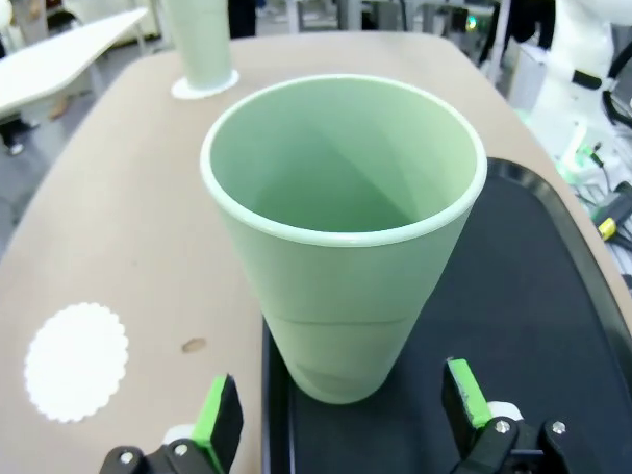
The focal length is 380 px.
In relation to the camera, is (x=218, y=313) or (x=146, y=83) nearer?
(x=218, y=313)

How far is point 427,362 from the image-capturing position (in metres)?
0.223

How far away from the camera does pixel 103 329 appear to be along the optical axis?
0.811 ft

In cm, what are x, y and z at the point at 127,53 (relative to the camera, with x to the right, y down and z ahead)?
(-183.8, -179.9, 309.2)

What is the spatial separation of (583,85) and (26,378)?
78.6 cm

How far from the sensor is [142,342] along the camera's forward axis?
24.1cm

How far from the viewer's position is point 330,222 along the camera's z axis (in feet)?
0.604

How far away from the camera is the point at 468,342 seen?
230 mm

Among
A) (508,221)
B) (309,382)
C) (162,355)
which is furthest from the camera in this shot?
(508,221)

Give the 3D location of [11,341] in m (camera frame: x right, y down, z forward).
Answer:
(-0.257, 0.086, 0.237)

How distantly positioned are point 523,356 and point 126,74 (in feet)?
2.280

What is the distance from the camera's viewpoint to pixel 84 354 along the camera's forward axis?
0.764 ft

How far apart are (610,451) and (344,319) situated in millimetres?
223

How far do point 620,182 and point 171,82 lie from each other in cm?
78.9

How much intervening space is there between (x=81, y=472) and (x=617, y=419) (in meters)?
0.359

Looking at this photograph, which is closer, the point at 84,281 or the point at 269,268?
the point at 269,268

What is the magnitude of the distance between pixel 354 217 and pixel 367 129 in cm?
4.8

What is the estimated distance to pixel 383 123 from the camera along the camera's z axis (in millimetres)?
143

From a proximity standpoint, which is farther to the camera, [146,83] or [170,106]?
[146,83]

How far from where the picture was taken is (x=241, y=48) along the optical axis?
1.940ft

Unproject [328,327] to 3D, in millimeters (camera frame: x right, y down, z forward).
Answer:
(4, 29, 120)

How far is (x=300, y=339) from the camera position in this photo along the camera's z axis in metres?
0.136

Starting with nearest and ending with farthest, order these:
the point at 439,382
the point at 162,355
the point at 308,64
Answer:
the point at 439,382
the point at 162,355
the point at 308,64
